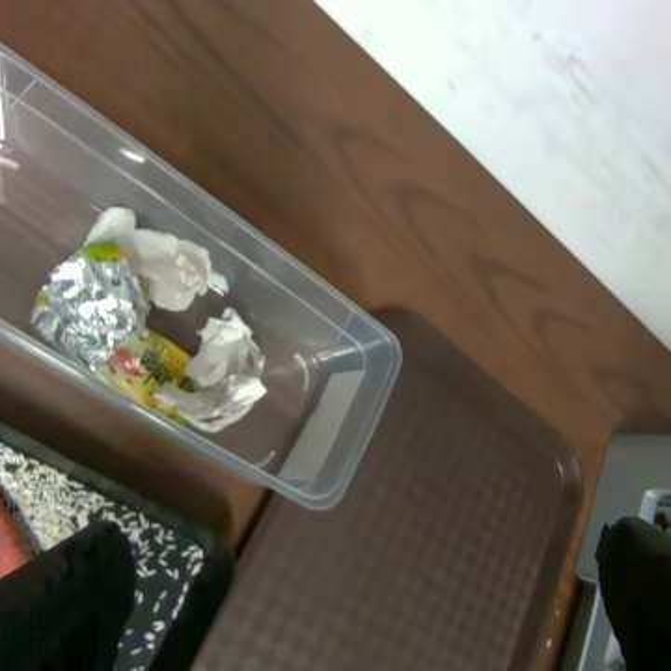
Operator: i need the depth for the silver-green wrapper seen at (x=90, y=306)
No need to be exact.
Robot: Approx. 379 mm
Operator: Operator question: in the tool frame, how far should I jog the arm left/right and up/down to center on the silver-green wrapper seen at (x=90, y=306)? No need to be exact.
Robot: 171 mm left, 77 mm down
